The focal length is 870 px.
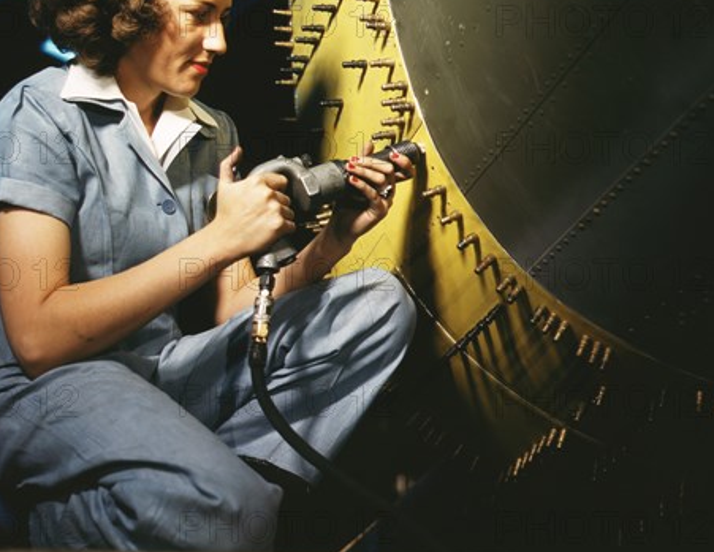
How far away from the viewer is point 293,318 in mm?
1531

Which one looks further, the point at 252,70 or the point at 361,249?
the point at 252,70

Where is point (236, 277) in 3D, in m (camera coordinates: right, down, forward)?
(-0.24, 0.00, 1.74)

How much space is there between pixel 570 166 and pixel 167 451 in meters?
0.69

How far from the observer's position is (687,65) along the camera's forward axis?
1.04 m

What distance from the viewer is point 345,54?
1.66 meters

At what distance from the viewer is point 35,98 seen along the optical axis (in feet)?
4.81

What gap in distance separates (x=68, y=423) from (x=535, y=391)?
71 cm

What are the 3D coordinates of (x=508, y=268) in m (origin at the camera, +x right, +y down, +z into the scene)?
(0.23, -0.01, 1.31)

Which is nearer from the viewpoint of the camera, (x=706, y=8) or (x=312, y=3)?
(x=706, y=8)

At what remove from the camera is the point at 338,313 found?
1.51m

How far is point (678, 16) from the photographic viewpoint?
3.34 ft

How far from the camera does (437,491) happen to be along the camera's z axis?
1827 mm

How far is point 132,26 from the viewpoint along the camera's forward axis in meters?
1.56

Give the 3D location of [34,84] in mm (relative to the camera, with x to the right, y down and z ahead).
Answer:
(-566, -335, 1491)

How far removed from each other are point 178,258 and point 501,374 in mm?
551

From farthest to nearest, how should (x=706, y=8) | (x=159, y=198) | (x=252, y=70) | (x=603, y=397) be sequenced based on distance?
(x=252, y=70), (x=159, y=198), (x=603, y=397), (x=706, y=8)

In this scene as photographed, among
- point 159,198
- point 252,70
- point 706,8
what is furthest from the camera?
point 252,70

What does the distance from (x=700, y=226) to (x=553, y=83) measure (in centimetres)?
26

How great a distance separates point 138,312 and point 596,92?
737mm

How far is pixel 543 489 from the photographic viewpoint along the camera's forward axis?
1.50 meters

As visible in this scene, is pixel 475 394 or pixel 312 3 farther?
pixel 312 3

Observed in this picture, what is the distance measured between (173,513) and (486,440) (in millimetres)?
570
